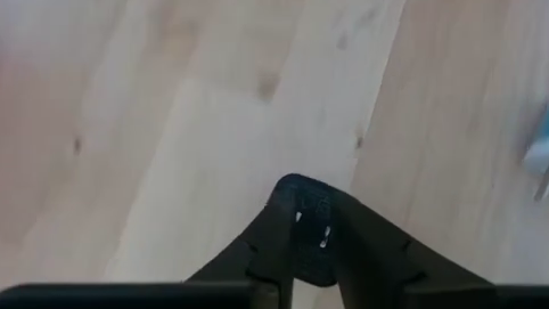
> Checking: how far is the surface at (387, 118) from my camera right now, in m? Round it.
0.17
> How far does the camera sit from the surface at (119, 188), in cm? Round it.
18
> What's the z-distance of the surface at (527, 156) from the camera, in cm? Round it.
15
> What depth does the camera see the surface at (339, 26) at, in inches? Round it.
7
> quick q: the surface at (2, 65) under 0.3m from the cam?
Yes
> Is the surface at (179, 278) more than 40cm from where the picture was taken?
No
